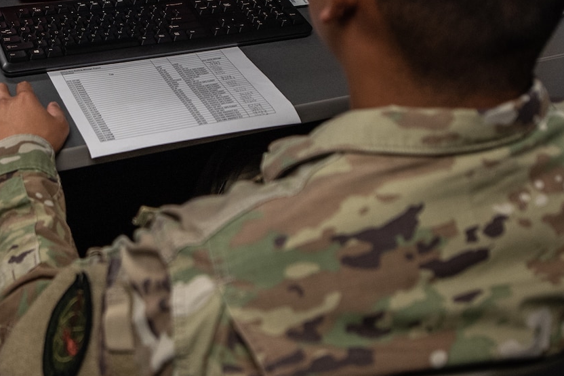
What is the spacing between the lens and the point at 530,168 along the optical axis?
70 centimetres

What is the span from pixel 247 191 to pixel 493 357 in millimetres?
218

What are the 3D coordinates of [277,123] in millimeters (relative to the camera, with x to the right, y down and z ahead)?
(-6, -83, 1130)

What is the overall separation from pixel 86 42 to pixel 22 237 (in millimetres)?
423

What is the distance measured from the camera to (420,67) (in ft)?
2.36

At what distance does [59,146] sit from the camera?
104 cm

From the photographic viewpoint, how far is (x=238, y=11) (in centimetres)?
133

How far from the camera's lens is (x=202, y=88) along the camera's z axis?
3.87 feet

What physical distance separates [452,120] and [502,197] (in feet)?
0.23

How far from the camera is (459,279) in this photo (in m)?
0.66

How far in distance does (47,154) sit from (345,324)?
476 mm

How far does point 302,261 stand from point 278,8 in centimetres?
78

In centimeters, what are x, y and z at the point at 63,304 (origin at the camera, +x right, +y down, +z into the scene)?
(-19, 10, 75)

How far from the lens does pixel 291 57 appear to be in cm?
128

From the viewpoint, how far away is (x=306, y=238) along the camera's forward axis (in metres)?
0.65

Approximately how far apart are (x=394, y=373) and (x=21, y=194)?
1.51 ft

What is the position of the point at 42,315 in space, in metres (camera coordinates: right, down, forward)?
(-0.21, 0.11, 0.77)

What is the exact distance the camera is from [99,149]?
1043mm
